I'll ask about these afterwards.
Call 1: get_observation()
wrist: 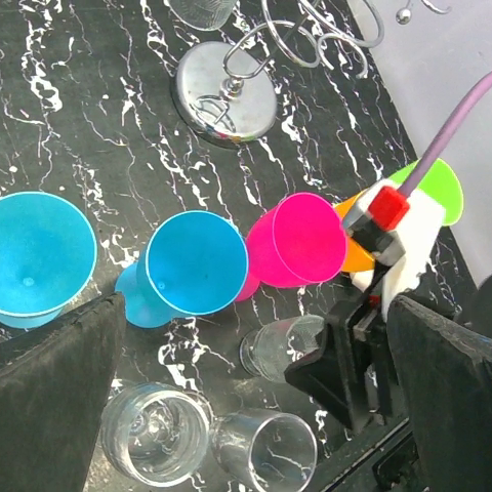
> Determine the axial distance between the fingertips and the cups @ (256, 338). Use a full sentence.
The along-axis distance from the fingertips to the cups @ (256, 338) works out to 15.4 cm.
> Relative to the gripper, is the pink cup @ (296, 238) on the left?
No.
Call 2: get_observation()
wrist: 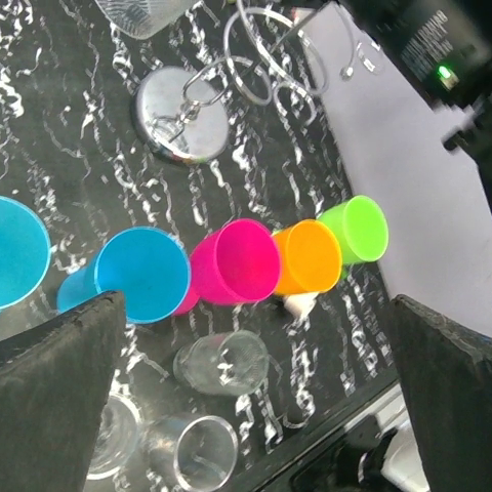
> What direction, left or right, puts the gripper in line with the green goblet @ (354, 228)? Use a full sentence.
The side of the gripper that the green goblet @ (354, 228) is on is the right.
